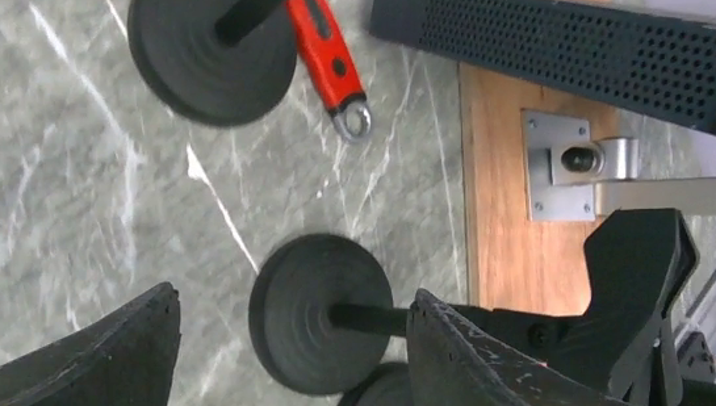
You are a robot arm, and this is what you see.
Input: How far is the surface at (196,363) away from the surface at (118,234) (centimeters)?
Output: 9.0
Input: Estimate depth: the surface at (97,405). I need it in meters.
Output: 0.089
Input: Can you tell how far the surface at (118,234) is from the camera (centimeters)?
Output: 31.4
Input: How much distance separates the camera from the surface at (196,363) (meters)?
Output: 0.333
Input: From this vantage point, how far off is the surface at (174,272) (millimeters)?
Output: 331
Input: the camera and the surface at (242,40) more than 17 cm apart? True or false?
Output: true
